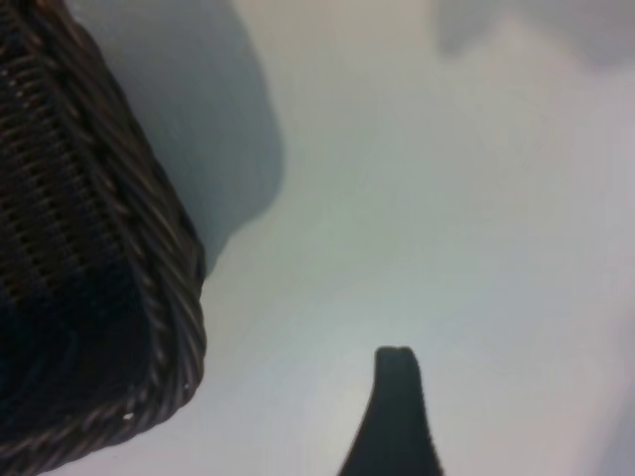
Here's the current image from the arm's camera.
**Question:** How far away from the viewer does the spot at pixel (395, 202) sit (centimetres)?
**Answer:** 27

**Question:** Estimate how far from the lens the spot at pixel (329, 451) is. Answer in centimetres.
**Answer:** 29

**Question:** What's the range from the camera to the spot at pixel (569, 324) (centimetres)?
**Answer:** 26

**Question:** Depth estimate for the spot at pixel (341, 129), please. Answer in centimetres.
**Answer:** 27

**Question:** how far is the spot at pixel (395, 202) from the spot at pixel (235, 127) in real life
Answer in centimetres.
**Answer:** 9

